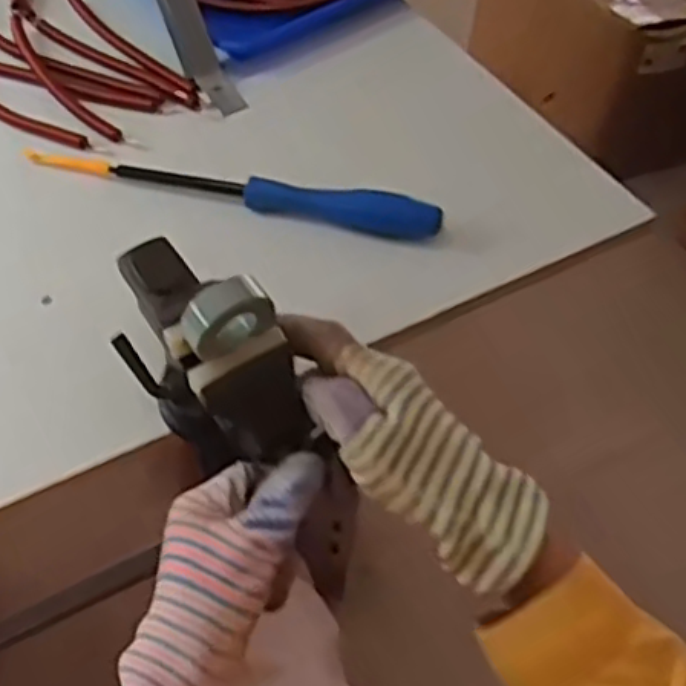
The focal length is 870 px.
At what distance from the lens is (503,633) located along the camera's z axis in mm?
433

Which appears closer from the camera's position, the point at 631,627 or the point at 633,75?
the point at 631,627

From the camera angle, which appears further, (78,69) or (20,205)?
(78,69)

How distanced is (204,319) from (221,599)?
0.423 ft

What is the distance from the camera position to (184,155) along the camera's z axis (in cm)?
63.1

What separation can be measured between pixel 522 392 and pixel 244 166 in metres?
1.140

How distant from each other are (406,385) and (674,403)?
51.11 inches

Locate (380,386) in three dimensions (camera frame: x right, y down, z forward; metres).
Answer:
(0.016, 0.019, 0.421)

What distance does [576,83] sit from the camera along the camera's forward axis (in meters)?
1.579

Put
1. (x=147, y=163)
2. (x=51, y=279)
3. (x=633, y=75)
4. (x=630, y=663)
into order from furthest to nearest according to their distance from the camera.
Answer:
(x=633, y=75) > (x=147, y=163) > (x=51, y=279) > (x=630, y=663)

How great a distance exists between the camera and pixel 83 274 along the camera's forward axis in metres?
0.574

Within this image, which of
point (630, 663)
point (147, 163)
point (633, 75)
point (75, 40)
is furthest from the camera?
point (633, 75)

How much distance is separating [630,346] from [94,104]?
1.186 m

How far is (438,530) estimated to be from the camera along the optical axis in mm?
414

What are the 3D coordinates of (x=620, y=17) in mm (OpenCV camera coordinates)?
(451, -535, 1449)

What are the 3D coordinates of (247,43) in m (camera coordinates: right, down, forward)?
(-0.081, -0.257, 0.718)

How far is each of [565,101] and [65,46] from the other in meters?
1.140

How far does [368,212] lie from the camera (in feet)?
1.991

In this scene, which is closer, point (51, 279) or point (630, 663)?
point (630, 663)

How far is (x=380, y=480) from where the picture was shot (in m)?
0.410

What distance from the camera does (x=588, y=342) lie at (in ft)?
5.312

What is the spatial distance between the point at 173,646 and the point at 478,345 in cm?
130.4

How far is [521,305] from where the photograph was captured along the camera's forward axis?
161.7 cm
